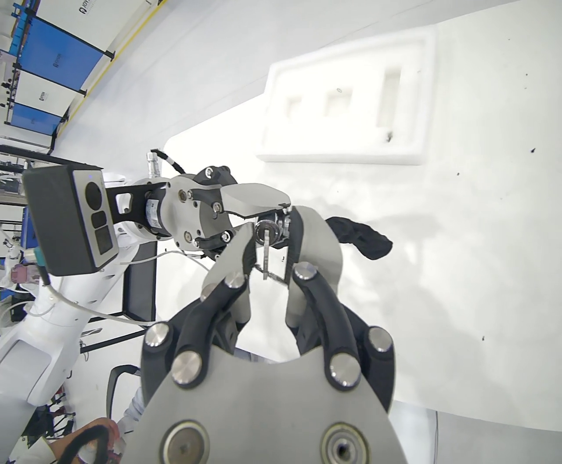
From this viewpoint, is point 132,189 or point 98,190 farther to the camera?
point 132,189

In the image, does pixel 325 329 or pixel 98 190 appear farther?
pixel 98 190

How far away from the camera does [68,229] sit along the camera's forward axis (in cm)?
12.2

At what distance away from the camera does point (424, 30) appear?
0.292m

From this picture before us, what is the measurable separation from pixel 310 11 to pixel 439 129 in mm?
1359

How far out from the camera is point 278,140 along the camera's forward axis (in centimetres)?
42.5

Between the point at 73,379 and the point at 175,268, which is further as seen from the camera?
the point at 73,379

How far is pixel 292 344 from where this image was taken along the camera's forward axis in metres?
0.408

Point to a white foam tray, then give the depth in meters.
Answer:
[342, 100], 0.366 meters

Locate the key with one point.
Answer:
(265,258)

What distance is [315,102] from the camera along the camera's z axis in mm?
390

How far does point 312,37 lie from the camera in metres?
1.111

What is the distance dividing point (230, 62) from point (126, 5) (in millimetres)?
1913

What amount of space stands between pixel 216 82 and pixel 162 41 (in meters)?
1.235

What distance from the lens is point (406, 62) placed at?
307 millimetres

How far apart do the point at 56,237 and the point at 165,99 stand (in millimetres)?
2204

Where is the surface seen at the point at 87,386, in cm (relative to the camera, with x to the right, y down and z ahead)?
(-193.3, 167.1, 193.6)

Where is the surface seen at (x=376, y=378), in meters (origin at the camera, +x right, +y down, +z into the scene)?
(0.030, 0.046, 0.059)

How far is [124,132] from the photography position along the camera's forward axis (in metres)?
2.218
